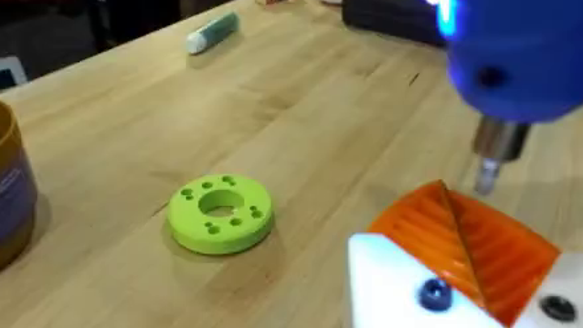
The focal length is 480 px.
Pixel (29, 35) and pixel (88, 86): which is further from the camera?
pixel (29, 35)
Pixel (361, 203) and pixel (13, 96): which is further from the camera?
pixel (13, 96)
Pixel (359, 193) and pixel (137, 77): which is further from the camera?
pixel (137, 77)
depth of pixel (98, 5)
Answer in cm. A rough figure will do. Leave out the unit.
273
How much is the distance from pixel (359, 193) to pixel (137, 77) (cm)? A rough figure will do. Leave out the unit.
37
